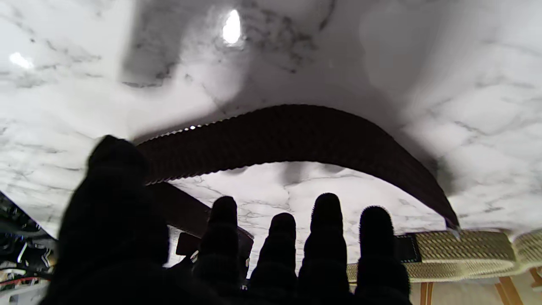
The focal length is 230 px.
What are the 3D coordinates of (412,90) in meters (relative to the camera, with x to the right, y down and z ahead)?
(0.065, -0.032, 0.102)

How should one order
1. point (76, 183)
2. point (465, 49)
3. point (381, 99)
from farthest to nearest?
point (76, 183) → point (381, 99) → point (465, 49)

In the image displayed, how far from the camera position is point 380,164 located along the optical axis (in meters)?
0.113

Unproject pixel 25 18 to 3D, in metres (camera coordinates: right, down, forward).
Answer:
(-0.094, -0.056, 0.088)

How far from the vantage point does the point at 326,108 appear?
0.108m

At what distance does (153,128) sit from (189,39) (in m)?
0.069

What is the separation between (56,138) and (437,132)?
0.793ft

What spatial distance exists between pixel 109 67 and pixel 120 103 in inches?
0.95

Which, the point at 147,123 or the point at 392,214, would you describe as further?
the point at 392,214

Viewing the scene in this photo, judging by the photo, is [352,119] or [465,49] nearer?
[465,49]

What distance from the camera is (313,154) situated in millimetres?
106

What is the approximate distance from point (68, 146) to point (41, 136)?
0.016m

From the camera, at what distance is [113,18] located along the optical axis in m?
0.086

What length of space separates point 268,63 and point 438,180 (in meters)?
0.152

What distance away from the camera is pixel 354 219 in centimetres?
25.1

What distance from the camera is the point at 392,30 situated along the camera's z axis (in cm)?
8.1

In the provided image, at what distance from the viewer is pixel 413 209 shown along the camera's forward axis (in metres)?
0.215

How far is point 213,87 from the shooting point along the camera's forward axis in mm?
110

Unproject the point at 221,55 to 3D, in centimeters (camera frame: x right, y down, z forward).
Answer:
(-1.8, -4.4, 9.5)

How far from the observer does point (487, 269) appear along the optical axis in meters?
0.281

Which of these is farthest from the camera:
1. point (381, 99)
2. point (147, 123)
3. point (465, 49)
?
point (147, 123)

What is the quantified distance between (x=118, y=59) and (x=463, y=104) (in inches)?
6.21

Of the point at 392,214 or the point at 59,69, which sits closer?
the point at 59,69
